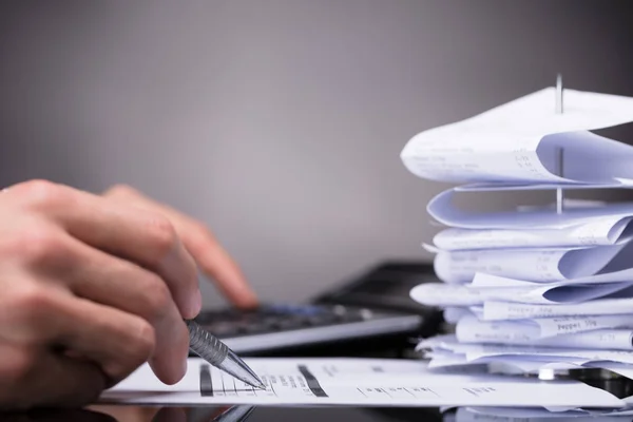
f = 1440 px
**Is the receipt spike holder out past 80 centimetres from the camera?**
No.

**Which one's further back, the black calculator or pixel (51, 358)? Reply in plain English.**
My answer is the black calculator.

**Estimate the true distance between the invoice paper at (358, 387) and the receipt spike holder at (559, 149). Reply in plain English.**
Somewhere around 13.9 centimetres.

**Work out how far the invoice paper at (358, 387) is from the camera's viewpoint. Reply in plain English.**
Somewhere near 58.0 centimetres.

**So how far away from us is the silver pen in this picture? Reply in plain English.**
Around 56.1 centimetres.

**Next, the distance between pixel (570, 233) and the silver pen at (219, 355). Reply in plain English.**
Around 15.1 centimetres, point to point.

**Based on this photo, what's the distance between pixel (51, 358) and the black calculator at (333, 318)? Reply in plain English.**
Around 28.6 centimetres, point to point.

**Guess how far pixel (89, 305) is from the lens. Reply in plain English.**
Close to 51.0 centimetres.

